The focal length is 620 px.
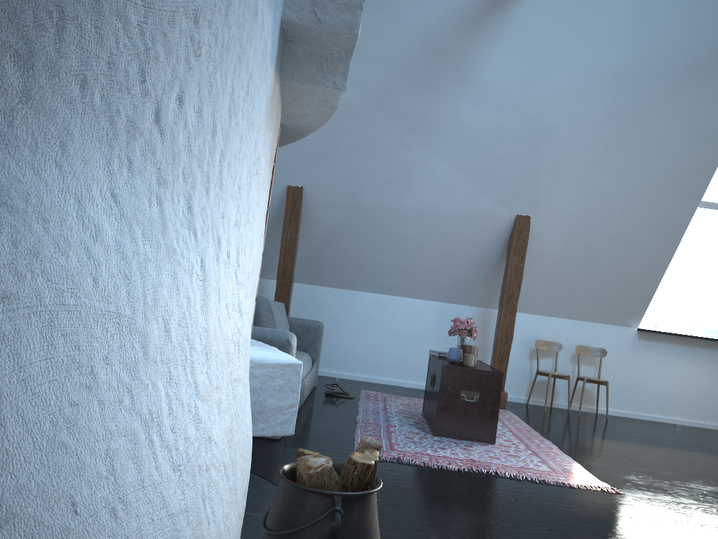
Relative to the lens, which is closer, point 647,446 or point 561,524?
point 561,524

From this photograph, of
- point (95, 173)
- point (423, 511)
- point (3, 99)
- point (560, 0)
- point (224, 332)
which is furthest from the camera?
point (560, 0)

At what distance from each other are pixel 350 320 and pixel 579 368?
245cm

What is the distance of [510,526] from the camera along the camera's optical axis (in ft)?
8.48

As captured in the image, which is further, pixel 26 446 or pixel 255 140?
pixel 255 140

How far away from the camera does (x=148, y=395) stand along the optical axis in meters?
0.84

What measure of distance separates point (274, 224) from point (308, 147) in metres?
0.96

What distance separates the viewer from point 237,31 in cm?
118

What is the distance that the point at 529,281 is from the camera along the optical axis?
6.43m

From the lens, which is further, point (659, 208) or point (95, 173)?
point (659, 208)

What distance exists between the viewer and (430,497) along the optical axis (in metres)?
2.83

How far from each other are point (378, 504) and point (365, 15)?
3.85 metres

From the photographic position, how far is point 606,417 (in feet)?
21.0

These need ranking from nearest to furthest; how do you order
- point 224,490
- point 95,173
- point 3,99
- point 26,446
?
point 26,446 → point 3,99 → point 95,173 → point 224,490

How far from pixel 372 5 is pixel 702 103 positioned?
2.84 m

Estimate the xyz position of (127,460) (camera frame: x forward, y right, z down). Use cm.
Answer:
(75, -28, 23)

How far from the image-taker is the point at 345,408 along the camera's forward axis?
16.0 feet

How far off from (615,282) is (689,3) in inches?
106

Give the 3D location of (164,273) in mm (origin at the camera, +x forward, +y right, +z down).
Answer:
(937, -293, 6)

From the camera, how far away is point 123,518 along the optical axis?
0.70m

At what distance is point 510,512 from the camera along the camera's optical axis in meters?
2.77

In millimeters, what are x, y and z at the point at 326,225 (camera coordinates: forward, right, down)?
(6265, -328, -442)

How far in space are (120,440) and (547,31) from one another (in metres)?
5.00
